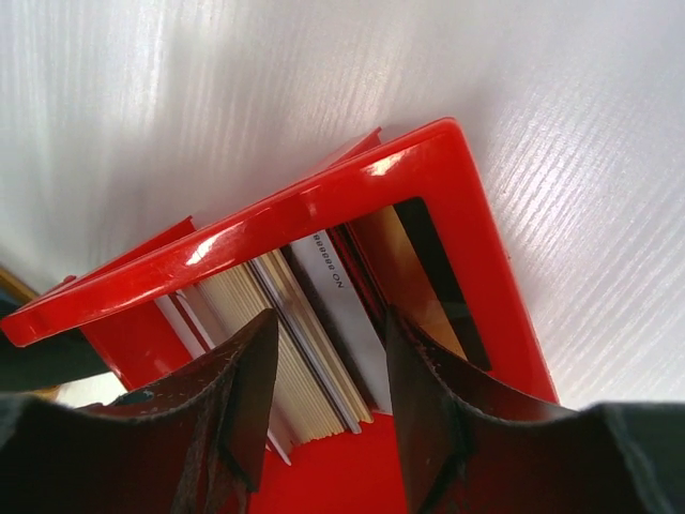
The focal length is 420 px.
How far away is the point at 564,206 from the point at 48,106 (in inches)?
8.27

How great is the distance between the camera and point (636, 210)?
0.447 feet

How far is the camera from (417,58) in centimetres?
13.4

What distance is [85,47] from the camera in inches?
6.37

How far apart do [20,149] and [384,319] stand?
18.3cm

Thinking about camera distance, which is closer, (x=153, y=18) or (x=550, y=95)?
(x=550, y=95)

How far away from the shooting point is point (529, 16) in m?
0.12

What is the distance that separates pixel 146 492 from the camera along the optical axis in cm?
5.2

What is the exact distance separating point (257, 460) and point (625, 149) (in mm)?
142

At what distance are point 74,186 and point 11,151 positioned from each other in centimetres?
3.4

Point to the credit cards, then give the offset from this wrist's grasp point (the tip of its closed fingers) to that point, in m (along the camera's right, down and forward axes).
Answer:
(322, 311), offset (-0.004, -0.001, 0.008)

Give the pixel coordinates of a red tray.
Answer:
[322, 197]

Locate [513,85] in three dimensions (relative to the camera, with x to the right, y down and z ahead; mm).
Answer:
(54, -55, 130)

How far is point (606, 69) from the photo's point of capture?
122mm

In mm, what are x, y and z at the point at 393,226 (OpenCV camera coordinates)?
(18, -12, 148)

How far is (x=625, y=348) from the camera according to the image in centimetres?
15.7

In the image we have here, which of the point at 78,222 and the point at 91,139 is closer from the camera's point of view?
the point at 91,139

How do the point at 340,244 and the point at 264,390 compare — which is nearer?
the point at 264,390

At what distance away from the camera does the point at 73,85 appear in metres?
0.17
